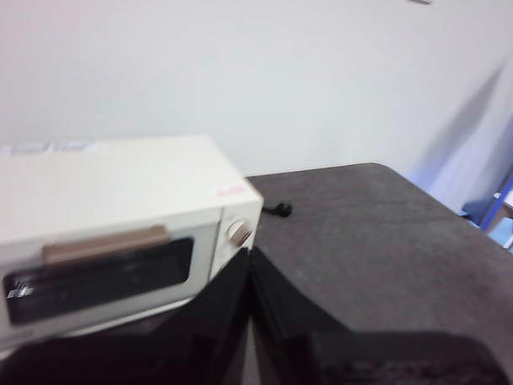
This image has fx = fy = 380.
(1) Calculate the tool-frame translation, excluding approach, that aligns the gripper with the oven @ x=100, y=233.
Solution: 169 millimetres left, then 135 millimetres down.
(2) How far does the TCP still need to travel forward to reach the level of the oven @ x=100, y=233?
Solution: 281 millimetres.
